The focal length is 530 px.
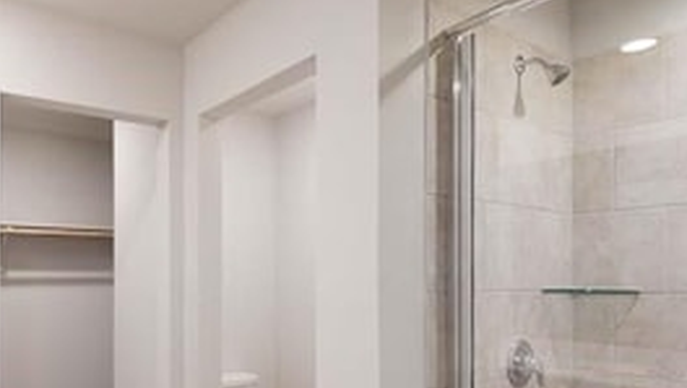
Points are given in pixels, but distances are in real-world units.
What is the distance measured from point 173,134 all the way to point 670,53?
5.78 ft

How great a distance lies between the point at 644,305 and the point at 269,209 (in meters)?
2.08

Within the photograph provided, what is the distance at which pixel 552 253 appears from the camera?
6.96ft

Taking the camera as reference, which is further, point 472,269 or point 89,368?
point 89,368

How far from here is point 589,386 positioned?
2185 mm

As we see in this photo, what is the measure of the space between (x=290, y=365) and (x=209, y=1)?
2.18 metres

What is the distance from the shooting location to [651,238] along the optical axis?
212cm

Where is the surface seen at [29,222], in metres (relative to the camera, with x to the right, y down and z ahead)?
(-2.24, 0.19, 3.34)

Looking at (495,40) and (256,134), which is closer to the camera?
(495,40)

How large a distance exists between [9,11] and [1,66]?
21cm

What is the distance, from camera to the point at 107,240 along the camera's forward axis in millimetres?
3743

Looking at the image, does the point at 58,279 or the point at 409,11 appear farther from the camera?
the point at 58,279

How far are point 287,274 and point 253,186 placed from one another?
0.61 m

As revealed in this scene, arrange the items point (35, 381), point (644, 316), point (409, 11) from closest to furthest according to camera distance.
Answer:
point (409, 11) < point (644, 316) < point (35, 381)

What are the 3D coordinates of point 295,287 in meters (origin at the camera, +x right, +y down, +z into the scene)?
(-0.36, 0.61, 3.38)

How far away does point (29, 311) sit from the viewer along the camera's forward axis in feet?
10.7

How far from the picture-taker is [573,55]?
226cm

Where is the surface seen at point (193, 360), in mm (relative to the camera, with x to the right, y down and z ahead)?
(-658, 720, 2129)

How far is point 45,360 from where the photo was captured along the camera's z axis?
10.8ft

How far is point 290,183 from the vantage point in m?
3.46

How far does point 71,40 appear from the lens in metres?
2.01

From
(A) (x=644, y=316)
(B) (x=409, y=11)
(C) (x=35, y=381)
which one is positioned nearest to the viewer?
(B) (x=409, y=11)

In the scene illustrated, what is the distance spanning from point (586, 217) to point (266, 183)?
190cm
